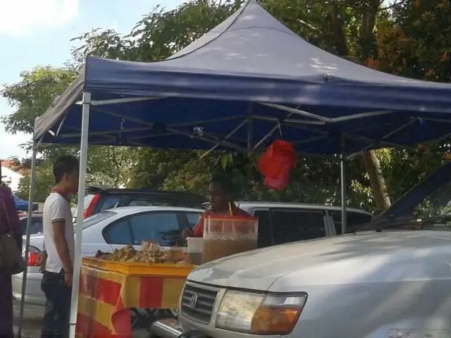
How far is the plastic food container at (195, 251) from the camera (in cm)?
479.7
